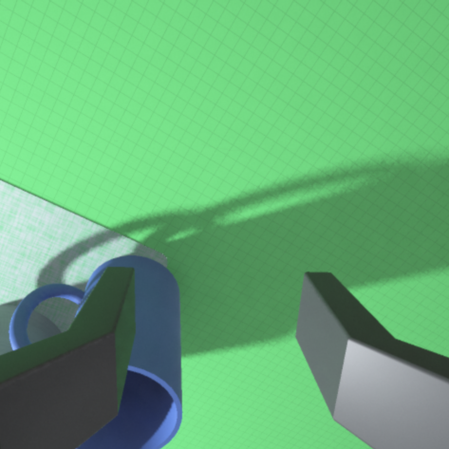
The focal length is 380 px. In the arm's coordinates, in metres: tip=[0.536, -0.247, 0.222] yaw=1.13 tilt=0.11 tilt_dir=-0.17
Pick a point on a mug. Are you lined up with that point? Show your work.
Mug: pixel (150, 357)
Spot straight below the gripper: (191, 148)
Offset right in the picture ≈ -0.024 m
Offset up in the picture ≈ -0.091 m
Picture right, in the arm's axes = (cos(yaw), sin(yaw)) = (cos(1.13), sin(1.13)) = (0.427, 0.904)
Picture up, in the arm's axes = (-sin(yaw), cos(yaw)) = (-0.904, 0.427)
Move = offset right × picture right + offset up × picture up = -0.024 × (0.427, 0.904) + (-0.091) × (-0.904, 0.427) = (0.072, -0.061) m
Target = tip + move = (0.536, -0.247) + (0.072, -0.061) = (0.608, -0.308) m
Distance to move = √(0.072² + (-0.061)²) = 0.094 m
Lined up (within 0.02 m)? 0.094 ≥ 0.02, so no
